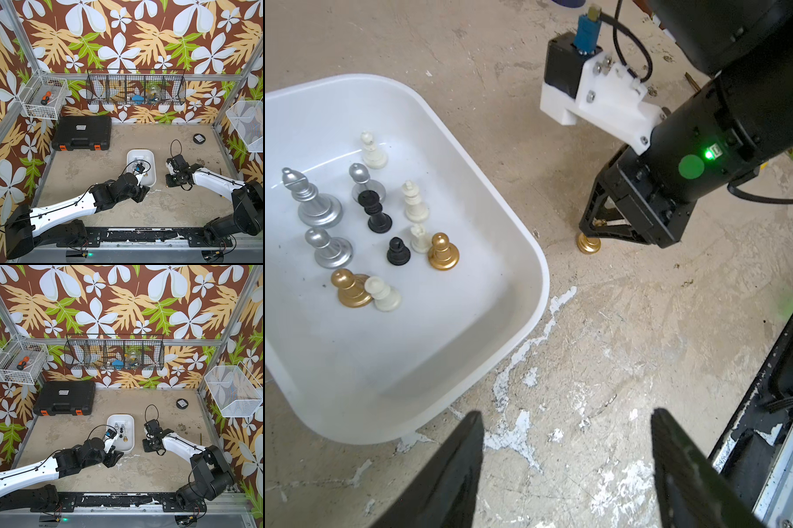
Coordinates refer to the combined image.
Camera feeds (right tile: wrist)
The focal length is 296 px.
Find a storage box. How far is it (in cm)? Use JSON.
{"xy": [407, 361], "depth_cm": 22.9}
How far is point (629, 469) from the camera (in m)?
0.245
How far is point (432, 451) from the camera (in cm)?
21.5
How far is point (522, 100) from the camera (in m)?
0.370
